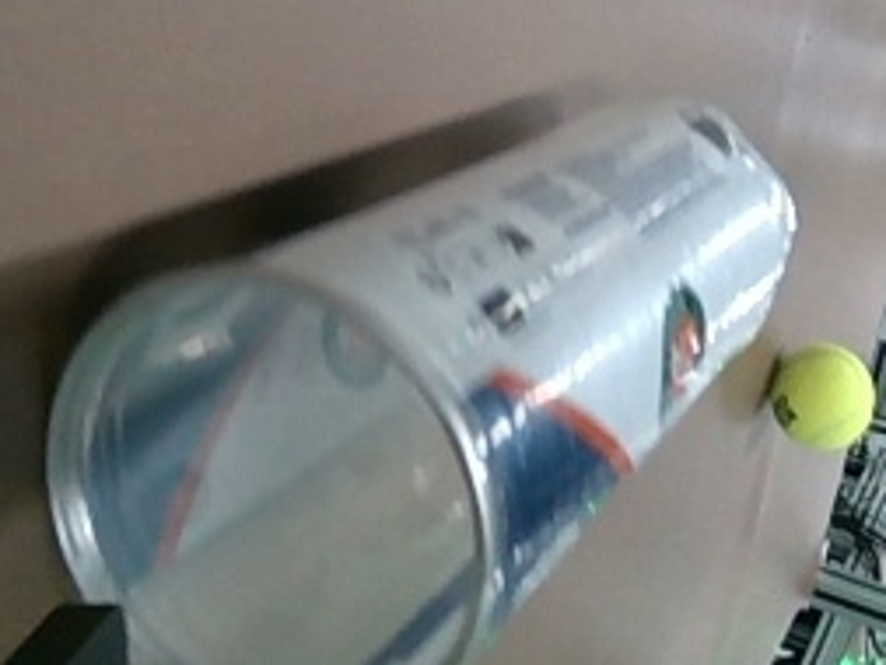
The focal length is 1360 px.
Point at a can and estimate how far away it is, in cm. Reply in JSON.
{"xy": [330, 453], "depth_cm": 22.0}
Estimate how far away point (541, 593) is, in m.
0.495
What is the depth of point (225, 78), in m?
0.227
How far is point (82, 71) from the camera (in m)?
0.194
